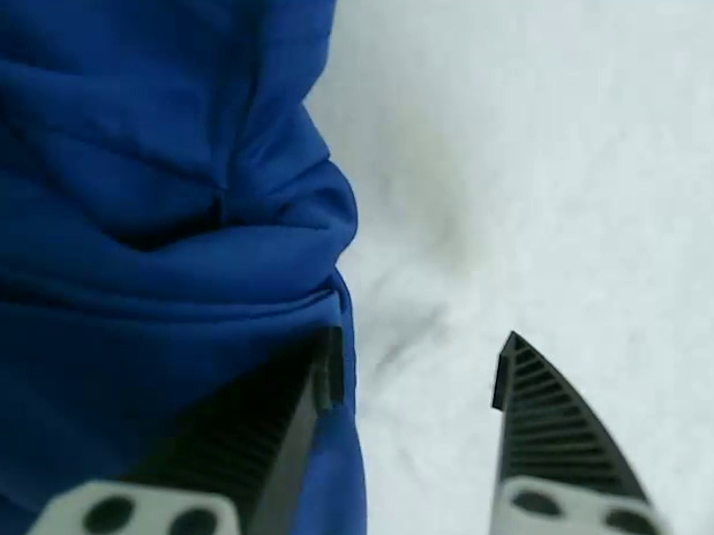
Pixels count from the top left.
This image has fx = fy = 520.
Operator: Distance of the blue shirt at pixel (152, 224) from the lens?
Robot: Roughly 129mm from the viewpoint.
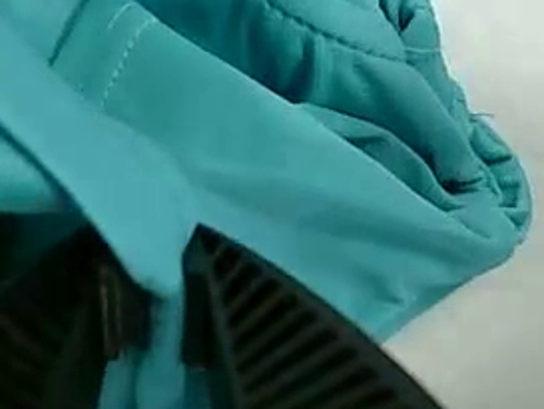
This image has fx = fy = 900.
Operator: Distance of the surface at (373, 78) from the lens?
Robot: Roughly 178mm from the viewpoint.
